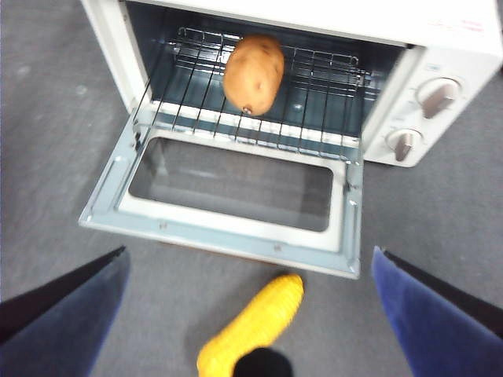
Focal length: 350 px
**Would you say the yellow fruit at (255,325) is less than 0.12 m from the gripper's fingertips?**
No.

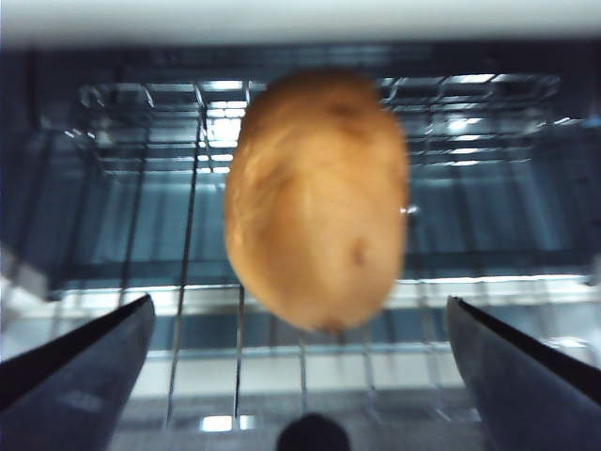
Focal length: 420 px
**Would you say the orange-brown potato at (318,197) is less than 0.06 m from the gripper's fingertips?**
Yes.

